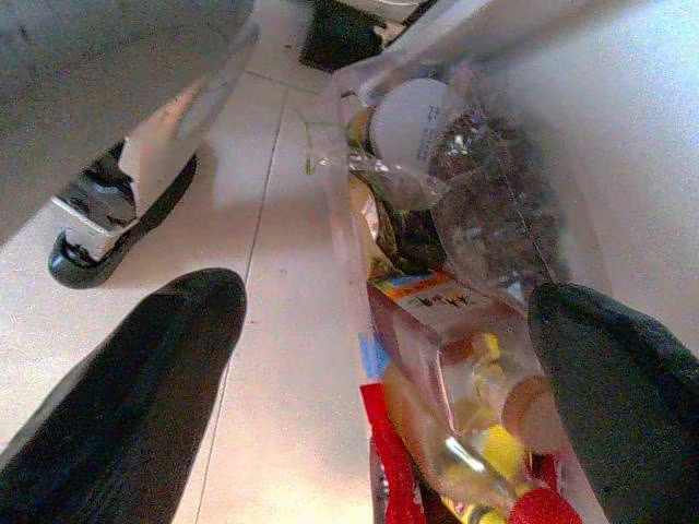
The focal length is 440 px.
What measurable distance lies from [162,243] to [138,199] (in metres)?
0.27

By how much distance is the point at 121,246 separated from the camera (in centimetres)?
51.0

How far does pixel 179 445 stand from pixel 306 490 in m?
0.61

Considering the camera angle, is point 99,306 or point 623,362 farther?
point 99,306

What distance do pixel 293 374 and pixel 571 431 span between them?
1.750ft

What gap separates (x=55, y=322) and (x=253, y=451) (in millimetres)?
291

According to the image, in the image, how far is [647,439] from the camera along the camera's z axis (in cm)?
6.6

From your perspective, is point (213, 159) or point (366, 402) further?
point (213, 159)

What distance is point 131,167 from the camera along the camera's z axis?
24.7 centimetres

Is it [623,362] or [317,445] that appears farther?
[317,445]

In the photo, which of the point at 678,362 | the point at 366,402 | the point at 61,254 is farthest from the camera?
the point at 61,254

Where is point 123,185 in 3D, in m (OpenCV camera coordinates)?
(-0.143, -0.046, 0.280)

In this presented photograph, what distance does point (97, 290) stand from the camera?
0.52m

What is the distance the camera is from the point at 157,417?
62 mm

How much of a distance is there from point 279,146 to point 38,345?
1.199 feet

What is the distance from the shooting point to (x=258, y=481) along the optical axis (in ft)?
1.93

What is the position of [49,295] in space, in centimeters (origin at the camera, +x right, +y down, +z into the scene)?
(-34.5, 4.4, 50.6)

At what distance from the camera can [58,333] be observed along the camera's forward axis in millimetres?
513

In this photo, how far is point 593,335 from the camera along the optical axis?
80mm

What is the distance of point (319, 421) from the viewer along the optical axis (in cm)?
60.5

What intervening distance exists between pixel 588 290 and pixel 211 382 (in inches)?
3.03

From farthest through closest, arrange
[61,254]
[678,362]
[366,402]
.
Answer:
[61,254] → [366,402] → [678,362]

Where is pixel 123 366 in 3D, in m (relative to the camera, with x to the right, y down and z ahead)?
(-0.032, 0.015, 0.062)
